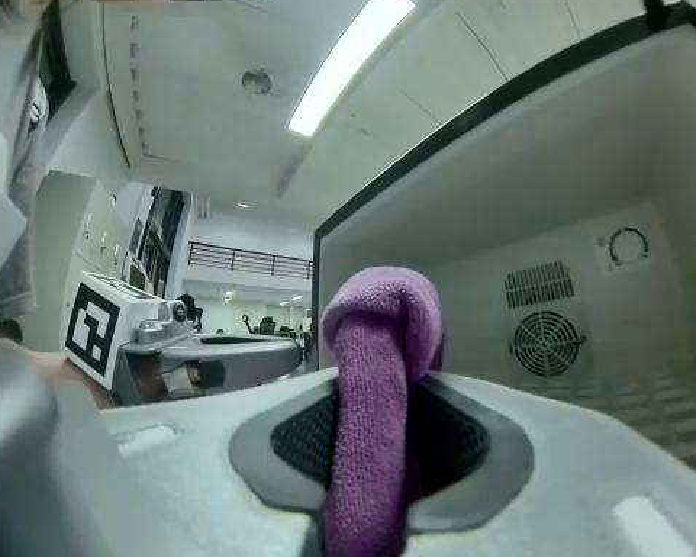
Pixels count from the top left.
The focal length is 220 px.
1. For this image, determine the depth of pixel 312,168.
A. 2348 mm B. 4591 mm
A
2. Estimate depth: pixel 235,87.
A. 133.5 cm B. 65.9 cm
A
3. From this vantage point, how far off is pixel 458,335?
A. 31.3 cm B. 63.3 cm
A
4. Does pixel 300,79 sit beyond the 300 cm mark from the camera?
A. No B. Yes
A
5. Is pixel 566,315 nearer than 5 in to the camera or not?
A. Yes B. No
B
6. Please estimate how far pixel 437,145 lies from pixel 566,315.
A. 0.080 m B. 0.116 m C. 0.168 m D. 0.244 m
D
